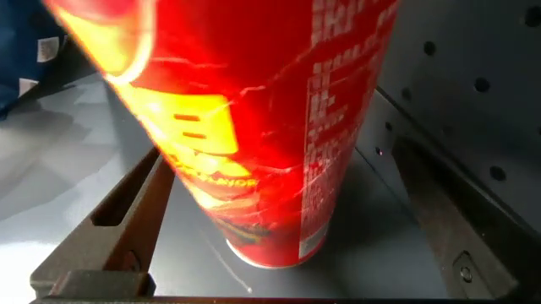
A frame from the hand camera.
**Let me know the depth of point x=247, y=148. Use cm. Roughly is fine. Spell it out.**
six centimetres

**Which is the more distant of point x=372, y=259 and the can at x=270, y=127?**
point x=372, y=259

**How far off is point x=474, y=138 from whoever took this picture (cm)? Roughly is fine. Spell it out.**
eleven centimetres

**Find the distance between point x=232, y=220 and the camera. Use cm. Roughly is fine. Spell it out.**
nine centimetres

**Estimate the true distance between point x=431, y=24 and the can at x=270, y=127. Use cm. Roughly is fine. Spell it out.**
nine centimetres

